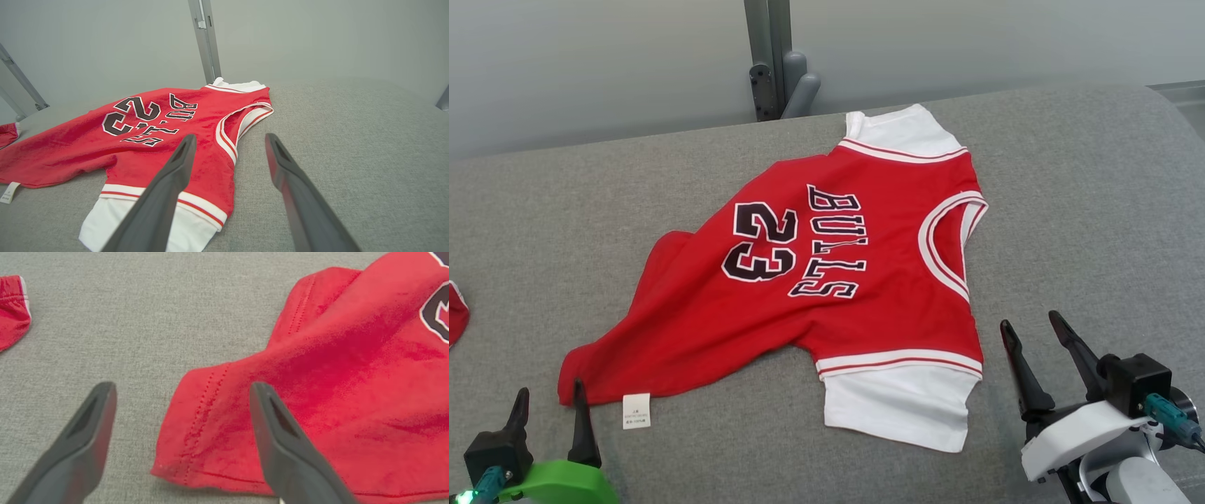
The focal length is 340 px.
Q1. Depth of the spot at <73, 263> from the viewer, in cm?
A1. 29.3cm

Q2. Depth of the spot at <231, 442> from the viewer, in cm?
A2. 15.5cm

Q3. Depth of the spot at <240, 345> from the viewer, in cm?
A3. 22.6cm

Q4. Depth of the spot at <448, 370> from the viewer, in cm?
A4. 20.7cm

Q5. Depth of the spot at <9, 364> from the viewer, in cm?
A5. 19.5cm

Q6. Depth of the spot at <72, 320> from the viewer, in cm?
A6. 23.0cm

